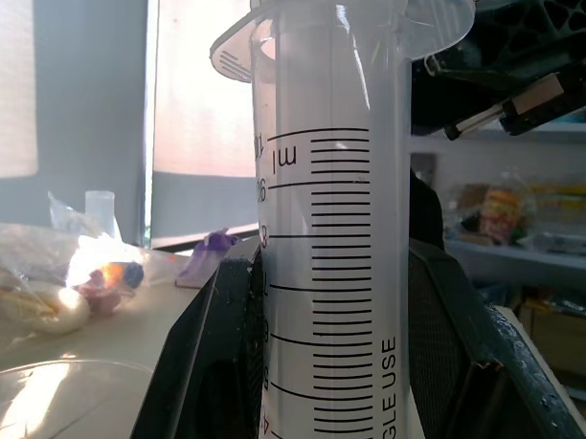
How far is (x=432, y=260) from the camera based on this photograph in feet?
0.274

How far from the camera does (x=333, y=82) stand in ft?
0.250

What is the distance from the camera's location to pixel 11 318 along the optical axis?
1.286ft

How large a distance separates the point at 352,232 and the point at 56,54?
985 millimetres

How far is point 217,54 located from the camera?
0.314ft

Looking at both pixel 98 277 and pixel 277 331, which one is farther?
pixel 98 277

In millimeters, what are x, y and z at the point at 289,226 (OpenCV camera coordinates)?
(-1, 1, 81)

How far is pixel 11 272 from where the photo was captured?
402 mm

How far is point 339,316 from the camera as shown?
0.078m

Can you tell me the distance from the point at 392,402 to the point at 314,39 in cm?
8.0

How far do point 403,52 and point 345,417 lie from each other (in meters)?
0.081

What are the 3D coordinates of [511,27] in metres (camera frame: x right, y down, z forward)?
(0.062, -0.055, 0.106)

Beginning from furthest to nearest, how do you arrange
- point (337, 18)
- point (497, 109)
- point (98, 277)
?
1. point (98, 277)
2. point (497, 109)
3. point (337, 18)

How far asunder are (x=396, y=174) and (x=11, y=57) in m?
0.961

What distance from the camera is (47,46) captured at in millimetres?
804

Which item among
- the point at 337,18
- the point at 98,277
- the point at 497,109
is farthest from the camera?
the point at 98,277

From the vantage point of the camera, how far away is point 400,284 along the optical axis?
8.2 cm

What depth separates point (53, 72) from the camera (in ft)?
2.692

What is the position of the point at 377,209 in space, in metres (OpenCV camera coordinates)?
(0.018, -0.002, 0.079)

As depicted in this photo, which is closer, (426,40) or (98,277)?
(426,40)

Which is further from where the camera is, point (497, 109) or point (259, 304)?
point (497, 109)

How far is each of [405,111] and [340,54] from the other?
0.020m

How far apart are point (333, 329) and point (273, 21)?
0.221 ft
